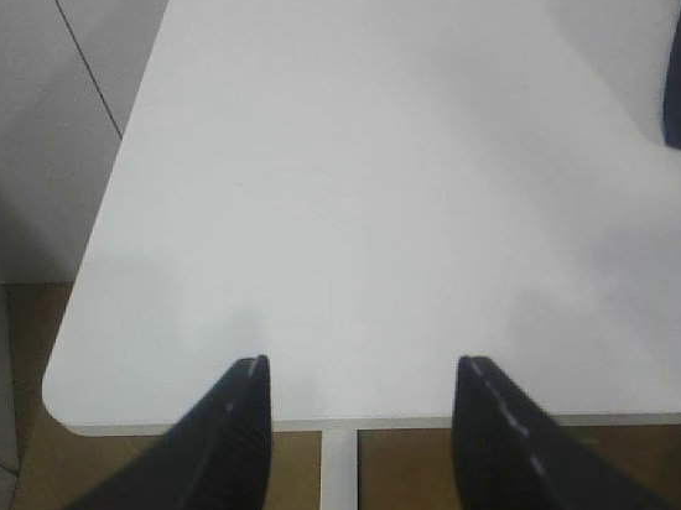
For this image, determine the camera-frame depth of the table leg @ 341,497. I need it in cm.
99.3cm
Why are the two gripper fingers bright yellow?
They aren't yellow; both gripper fingers are dark grey or black.
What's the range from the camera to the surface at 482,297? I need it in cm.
36.1cm
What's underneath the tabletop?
A brown floor and a light-colored table leg are under it.
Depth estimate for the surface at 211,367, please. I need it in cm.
34.6cm
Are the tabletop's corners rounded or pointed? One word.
Rounded
